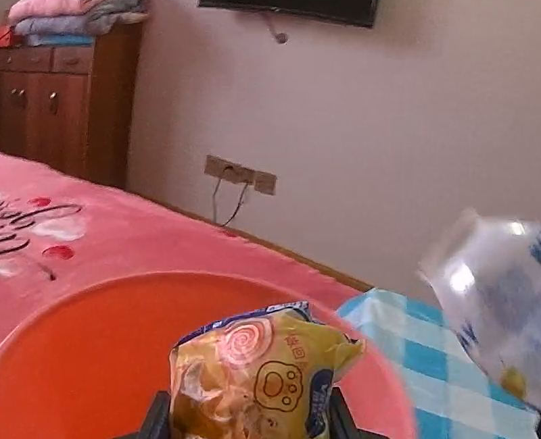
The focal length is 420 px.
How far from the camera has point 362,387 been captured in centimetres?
21.4

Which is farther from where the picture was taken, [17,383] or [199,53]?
[199,53]

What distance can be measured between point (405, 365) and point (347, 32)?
4.462ft

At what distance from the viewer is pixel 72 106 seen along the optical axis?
173.1 centimetres

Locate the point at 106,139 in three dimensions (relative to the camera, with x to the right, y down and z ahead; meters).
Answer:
(-0.778, -0.411, 1.877)

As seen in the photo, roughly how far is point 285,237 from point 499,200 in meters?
0.908

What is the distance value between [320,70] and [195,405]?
62.49 inches

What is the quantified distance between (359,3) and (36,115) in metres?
1.600

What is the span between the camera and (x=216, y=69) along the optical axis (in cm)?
172.1

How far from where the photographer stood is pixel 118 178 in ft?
6.731

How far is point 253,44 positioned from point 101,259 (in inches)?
49.41

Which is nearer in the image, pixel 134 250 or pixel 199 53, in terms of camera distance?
pixel 134 250

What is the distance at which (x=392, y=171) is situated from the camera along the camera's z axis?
1525 mm

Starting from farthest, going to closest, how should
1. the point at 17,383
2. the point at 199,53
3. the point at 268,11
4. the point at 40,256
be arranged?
the point at 199,53 → the point at 268,11 → the point at 40,256 → the point at 17,383

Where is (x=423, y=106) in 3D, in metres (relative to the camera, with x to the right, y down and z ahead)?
(0.551, -0.427, 1.402)

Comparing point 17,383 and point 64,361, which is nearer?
point 17,383

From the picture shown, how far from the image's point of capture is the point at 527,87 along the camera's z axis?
1.205 meters

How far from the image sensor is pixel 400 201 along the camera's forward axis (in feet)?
5.050

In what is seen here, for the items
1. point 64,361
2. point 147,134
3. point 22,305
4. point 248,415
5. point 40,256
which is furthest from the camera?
point 147,134

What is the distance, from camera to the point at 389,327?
0.464 metres

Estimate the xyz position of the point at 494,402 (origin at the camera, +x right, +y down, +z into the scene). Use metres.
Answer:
(0.251, 0.189, 0.375)

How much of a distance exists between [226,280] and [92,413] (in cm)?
13.2

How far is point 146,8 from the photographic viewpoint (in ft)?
5.707
